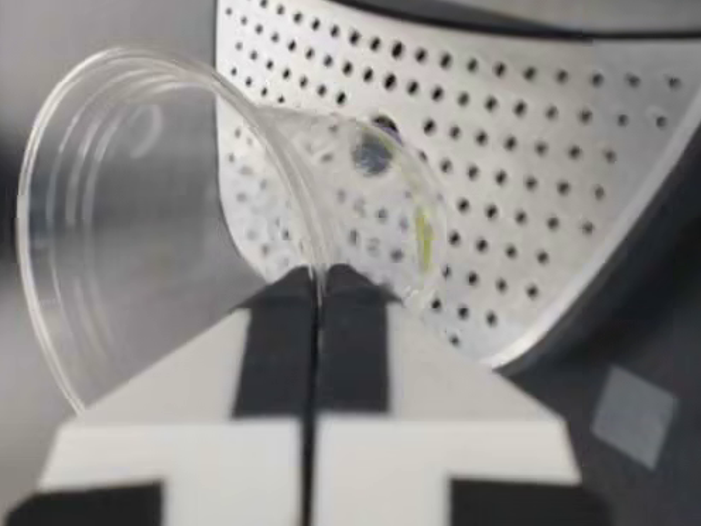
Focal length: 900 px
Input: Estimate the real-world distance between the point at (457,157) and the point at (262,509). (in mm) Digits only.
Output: 184
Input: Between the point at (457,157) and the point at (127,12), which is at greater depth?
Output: point at (127,12)
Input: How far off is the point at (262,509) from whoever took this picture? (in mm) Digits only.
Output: 63
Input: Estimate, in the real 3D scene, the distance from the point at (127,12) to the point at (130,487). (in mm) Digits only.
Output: 382
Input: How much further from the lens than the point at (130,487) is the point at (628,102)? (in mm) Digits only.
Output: 139
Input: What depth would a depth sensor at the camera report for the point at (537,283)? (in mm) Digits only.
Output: 221
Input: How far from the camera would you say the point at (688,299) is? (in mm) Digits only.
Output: 227
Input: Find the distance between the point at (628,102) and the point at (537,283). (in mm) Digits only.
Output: 47
